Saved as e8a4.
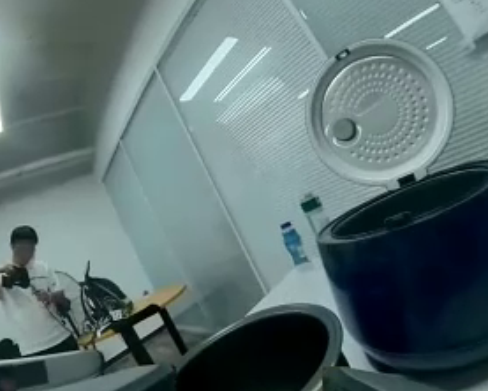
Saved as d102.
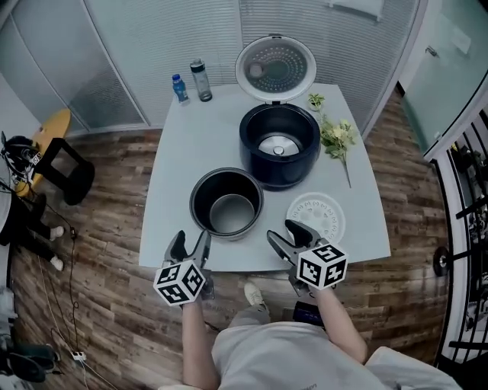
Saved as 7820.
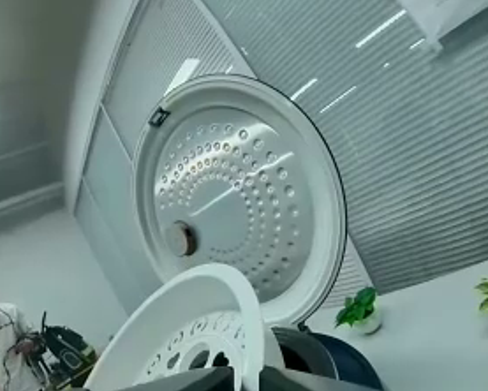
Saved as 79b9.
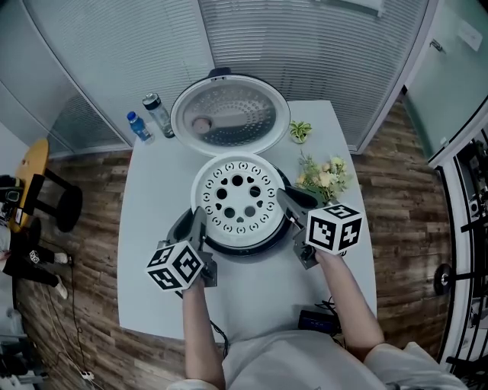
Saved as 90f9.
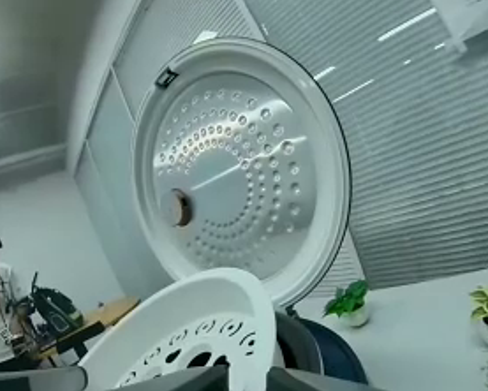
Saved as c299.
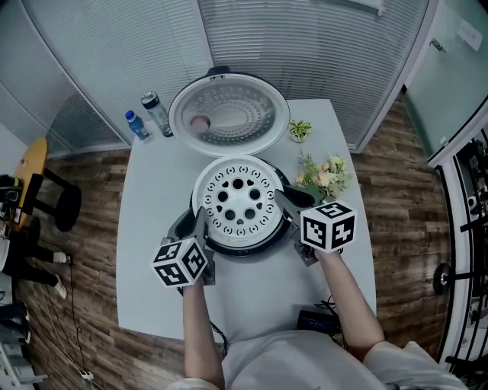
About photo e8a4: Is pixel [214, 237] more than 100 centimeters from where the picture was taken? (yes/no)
yes
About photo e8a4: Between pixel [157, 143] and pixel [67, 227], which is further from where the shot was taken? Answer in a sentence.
Depth comparison of pixel [67, 227] and pixel [157, 143]: the farther is pixel [67, 227].
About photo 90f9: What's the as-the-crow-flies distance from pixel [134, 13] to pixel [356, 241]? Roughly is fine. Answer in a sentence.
Measured point to point, pixel [134, 13] and pixel [356, 241] are 191 centimeters apart.
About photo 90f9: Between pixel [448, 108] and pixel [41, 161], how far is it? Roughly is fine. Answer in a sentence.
Taking depth into account, pixel [41, 161] and pixel [448, 108] are 406 centimeters apart.
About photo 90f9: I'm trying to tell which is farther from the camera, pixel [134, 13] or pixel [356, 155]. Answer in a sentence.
Given pixel [134, 13] and pixel [356, 155], the farther one from the lens is pixel [134, 13].
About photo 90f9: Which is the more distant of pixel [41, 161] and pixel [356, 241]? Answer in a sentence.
In terms of distance to the camera, between pixel [41, 161] and pixel [356, 241] the larger belongs to pixel [41, 161].
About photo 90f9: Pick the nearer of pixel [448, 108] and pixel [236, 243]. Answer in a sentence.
Between pixel [448, 108] and pixel [236, 243], the one more in the foreground is pixel [236, 243].
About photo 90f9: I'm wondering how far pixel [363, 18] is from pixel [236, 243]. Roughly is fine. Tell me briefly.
Straight-line distance, pixel [236, 243] to pixel [363, 18]: 89 centimeters.
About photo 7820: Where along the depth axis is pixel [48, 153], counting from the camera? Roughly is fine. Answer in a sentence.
Measured from the camera, pixel [48, 153] is 314 centimeters away.
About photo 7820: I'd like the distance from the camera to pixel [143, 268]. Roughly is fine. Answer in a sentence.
In camera coordinates, pixel [143, 268] has a depth of 229 centimeters.
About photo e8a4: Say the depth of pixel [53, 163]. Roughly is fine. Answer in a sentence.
Relative to the camera, pixel [53, 163] sits at a depth of 309 centimeters.
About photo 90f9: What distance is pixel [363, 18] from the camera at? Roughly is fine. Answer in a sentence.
As far as I can tell, pixel [363, 18] is 76 centimeters from the camera.
